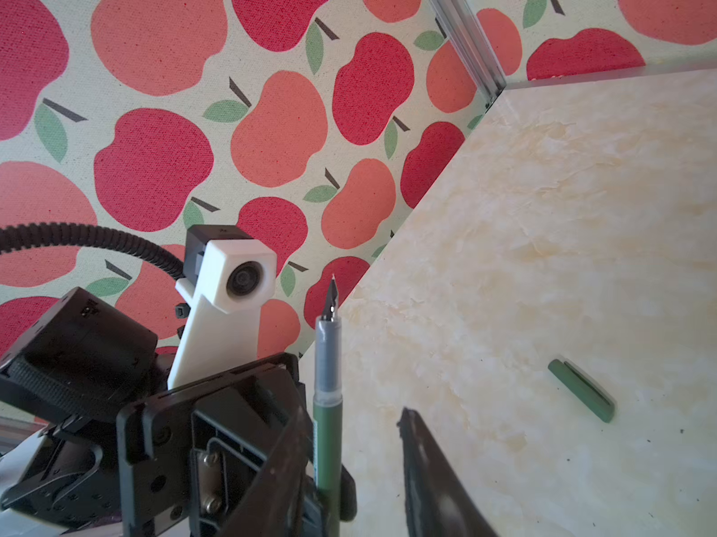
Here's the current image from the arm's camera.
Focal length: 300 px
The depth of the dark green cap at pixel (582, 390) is 11 inches.
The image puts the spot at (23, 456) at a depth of 8 inches.
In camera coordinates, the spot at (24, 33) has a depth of 14 inches.
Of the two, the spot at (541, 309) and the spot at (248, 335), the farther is the spot at (541, 309).
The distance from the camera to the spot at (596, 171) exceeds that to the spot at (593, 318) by 3 inches.
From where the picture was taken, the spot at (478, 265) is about 17 inches away.
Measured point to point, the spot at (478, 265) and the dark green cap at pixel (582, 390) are 7 inches apart.
